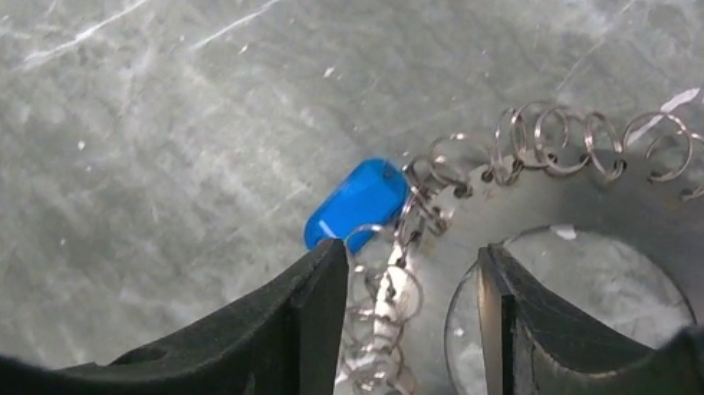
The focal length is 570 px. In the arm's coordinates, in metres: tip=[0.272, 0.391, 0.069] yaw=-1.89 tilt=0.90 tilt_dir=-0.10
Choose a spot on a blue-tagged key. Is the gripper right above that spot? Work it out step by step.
Blue-tagged key: at (372, 194)
Spot straight below the gripper: (467, 229)
Offset right in the picture ≈ -0.033 m
Offset up in the picture ≈ 0.012 m
Picture right, in the arm's axes = (cos(yaw), sin(yaw)) = (cos(-1.89), sin(-1.89)) = (-0.314, -0.949)
Picture up, in the arm's axes = (-sin(yaw), cos(yaw)) = (0.949, -0.314)
Move = offset right · picture right + offset up · picture up = -0.033 · (-0.314, -0.949) + 0.012 · (0.949, -0.314) = (0.022, 0.028) m
Target = tip + move = (0.272, 0.391) + (0.022, 0.028) = (0.294, 0.419) m
Length of the move = √(0.022² + 0.028²) = 0.036 m
Lined up (within 0.02 m)? 0.036 ≥ 0.02, so no
